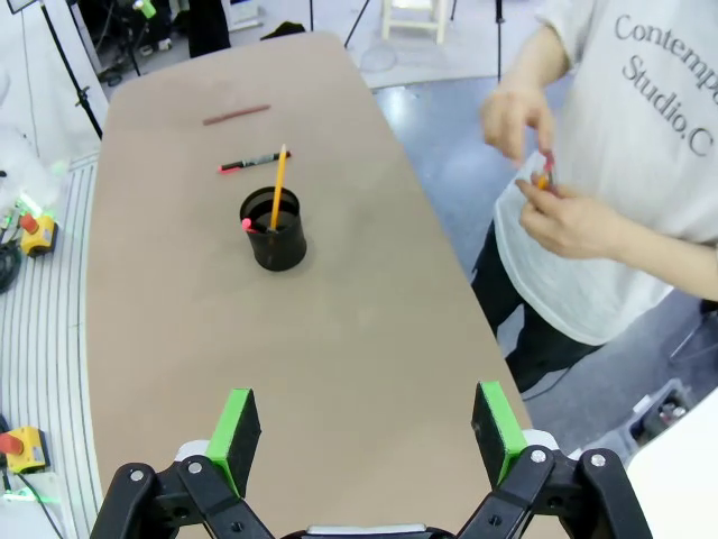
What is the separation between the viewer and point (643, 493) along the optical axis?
0.434 meters

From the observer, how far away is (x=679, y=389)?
1.236 meters

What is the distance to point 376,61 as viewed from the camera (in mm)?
2440

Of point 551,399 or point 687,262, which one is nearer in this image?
point 687,262

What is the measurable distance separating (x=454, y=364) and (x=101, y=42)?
3.582 metres

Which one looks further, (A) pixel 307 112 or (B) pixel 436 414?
(A) pixel 307 112

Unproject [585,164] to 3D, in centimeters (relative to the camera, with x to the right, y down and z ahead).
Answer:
(31.1, -15.6, 48.8)

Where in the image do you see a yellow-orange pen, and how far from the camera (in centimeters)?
(277,188), 51.1 centimeters

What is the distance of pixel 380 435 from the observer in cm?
48.9

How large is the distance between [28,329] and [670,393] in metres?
2.067

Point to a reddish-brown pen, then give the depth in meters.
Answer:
(238, 113), 0.767 meters

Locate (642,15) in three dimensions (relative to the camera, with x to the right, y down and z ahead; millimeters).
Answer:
(340, -316, 327)

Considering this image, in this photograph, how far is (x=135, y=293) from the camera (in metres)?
0.576

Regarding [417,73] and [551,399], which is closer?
[551,399]

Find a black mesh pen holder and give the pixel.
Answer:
(275, 229)

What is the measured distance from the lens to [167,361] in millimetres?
527

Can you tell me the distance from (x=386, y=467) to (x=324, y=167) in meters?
0.493

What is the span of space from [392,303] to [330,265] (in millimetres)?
108

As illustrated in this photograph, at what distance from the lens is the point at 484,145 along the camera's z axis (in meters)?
2.068

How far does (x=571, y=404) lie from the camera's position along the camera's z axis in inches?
54.91
